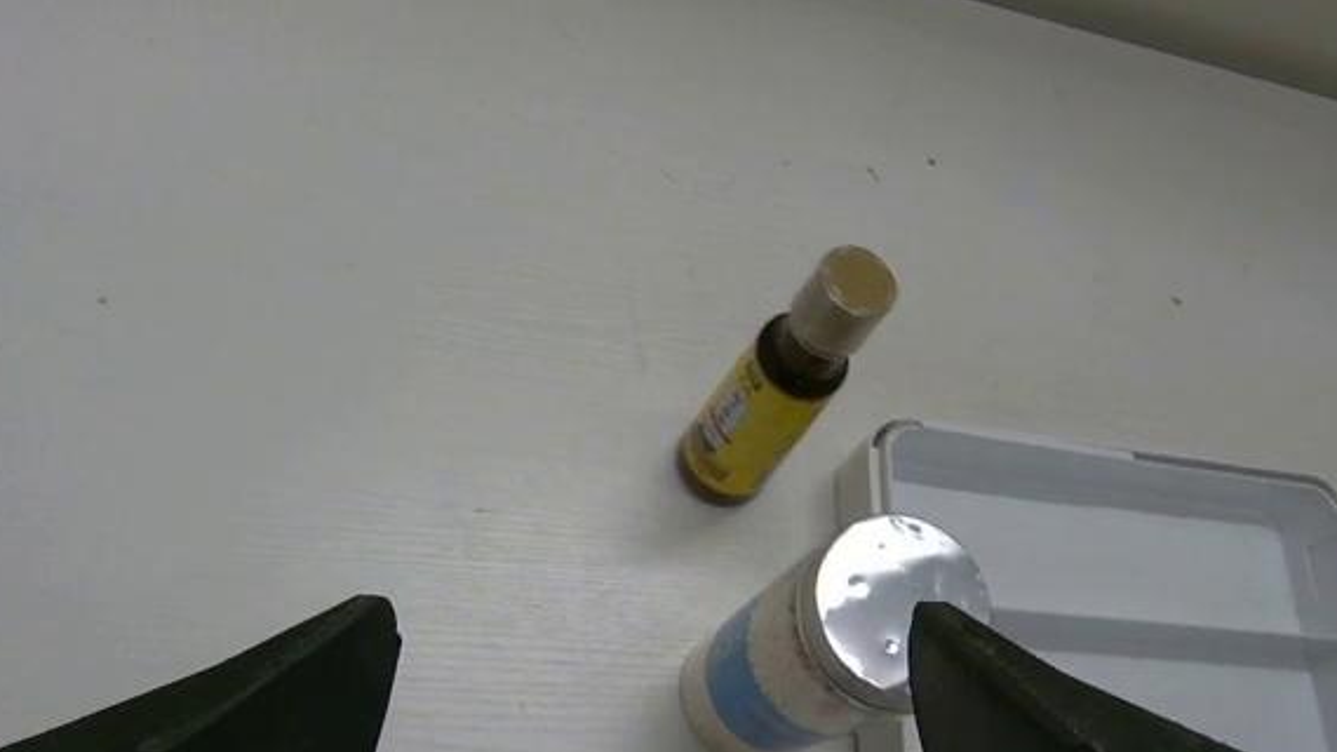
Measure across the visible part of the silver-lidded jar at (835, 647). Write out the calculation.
True size ≈ 5.1 cm
Endpoints: (780, 579), (889, 715)
Size in pixels = √((889 - 780)² + (715 - 579)²) = 174 px
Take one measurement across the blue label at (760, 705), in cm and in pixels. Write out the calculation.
True size ≈ 4.9 cm
Endpoints: (721, 630), (784, 750)
Size in pixels = √((784 - 721)² + (750 - 630)²) = 136 px
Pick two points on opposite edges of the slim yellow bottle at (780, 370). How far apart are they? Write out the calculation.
True size ≈ 3.4 cm
Endpoints: (750, 347), (823, 403)
Size in pixels = √((823 - 750)² + (403 - 347)²) = 92 px
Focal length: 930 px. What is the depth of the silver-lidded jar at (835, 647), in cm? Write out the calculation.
Distance = focal length × true size / size in pixels = 930 × 5.1 / 174 = 27.3 cm
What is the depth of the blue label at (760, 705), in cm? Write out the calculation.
Distance = focal length × true size / size in pixels = 930 × 4.9 / 136 = 33.5 cm
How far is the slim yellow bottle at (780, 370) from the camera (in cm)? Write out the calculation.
Distance = focal length × true size / size in pixels = 930 × 3.4 / 92 = 34.4 cm
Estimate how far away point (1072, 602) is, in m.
0.452
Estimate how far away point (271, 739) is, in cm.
10.7
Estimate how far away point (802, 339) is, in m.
0.317
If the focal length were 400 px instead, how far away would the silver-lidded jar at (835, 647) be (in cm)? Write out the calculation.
Distance = focal length × true size / size in pixels = 400 × 5.1 / 174 = 11.7 cm
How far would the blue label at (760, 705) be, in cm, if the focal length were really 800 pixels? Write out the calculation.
Distance = focal length × true size / size in pixels = 800 × 4.9 / 136 = 28.8 cm
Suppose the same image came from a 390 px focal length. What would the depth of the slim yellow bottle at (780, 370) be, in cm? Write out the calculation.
Distance = focal length × true size / size in pixels = 390 × 3.4 / 92 = 14.4 cm
